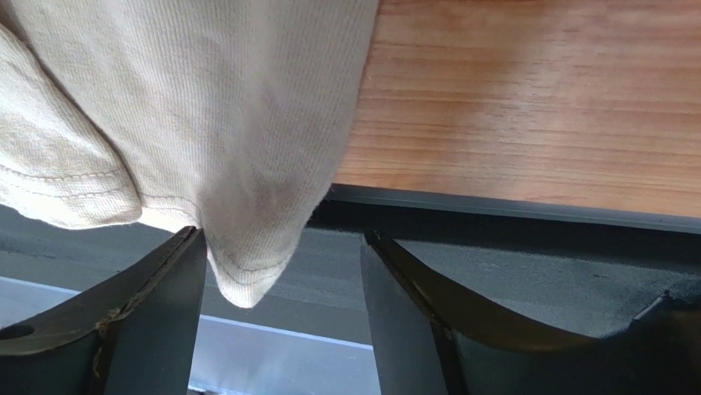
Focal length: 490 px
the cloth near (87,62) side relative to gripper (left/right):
left
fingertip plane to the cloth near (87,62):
0.6 centimeters
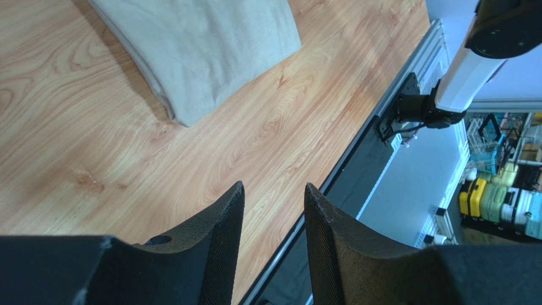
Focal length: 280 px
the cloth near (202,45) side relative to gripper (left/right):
left
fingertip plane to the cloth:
22.9 centimeters
